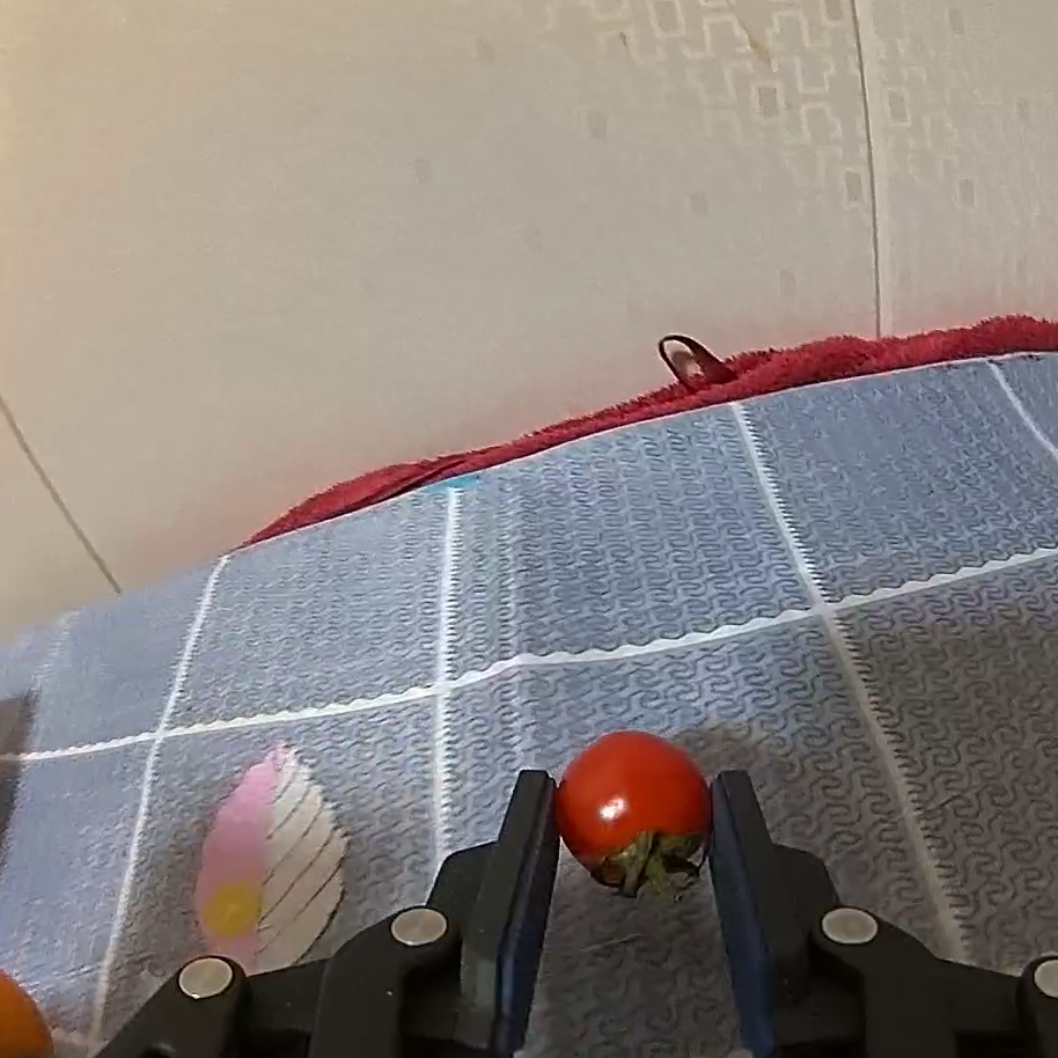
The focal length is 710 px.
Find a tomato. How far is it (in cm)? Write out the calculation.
Location: (630, 796)
Endpoints: (581, 753), (696, 874)
Size in the image = √((696 - 581)² + (874 - 753)²) = 167 px
Actual size ≈ 2.9 cm
Depth = focal length · actual size / size in the image = 710 · 2.9 / 167 = 12.3 cm
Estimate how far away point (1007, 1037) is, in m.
0.062
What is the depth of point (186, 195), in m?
0.198
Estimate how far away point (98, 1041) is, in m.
0.120
